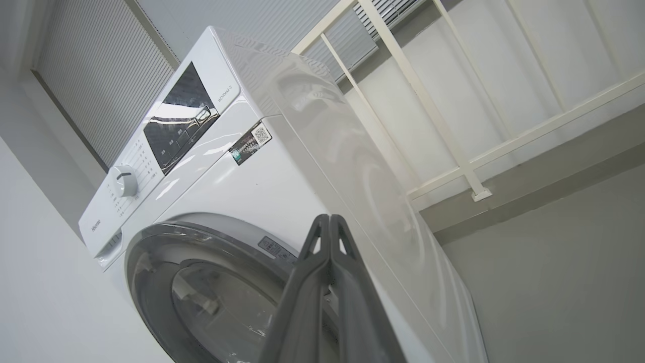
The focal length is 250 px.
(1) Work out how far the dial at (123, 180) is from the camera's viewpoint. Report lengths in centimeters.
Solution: Around 40.5 cm.
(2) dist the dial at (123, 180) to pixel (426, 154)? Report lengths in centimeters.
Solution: Around 102.4 cm.
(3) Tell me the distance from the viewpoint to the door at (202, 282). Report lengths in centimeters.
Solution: Around 47.2 cm.
